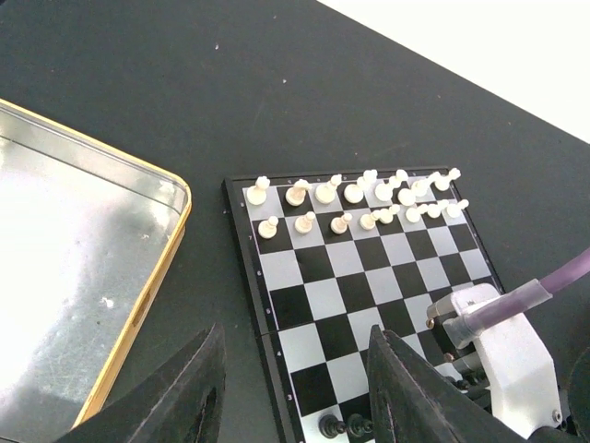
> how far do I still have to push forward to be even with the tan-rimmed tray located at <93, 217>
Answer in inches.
To be level with the tan-rimmed tray located at <93, 217>, the gripper must still advance 7.1 in.
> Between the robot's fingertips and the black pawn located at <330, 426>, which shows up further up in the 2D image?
In the 2D image, the robot's fingertips appear further up.
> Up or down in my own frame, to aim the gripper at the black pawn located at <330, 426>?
In gripper coordinates, the vertical direction toward the black pawn located at <330, 426> is down.
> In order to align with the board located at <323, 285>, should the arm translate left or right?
Measured against the claw, the board located at <323, 285> lies right.
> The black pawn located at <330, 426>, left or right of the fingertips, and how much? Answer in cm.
Taken left-right from the claw, the black pawn located at <330, 426> is located 2.3 cm to the right.
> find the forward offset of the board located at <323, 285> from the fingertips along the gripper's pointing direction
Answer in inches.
Measured along the approach axis, the fingertips are short of the board located at <323, 285> by 7.4 in.
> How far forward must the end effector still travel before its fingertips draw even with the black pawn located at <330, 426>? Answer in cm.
The approach depth from the fingertips to the black pawn located at <330, 426> is about 10.0 cm.
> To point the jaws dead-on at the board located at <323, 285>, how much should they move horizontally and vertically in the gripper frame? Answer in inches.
The in-plane displacement from the gripper axis to the board located at <323, 285> amounts to 0.8 in to the right and 4.4 in down.
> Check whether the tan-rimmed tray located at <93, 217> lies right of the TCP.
no
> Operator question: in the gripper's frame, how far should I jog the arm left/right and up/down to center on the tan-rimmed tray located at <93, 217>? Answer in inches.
The alignment correction needed for the tan-rimmed tray located at <93, 217> in gripper coordinates is 6.4 in to the left and 1.8 in down.
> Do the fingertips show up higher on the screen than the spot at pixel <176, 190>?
No.
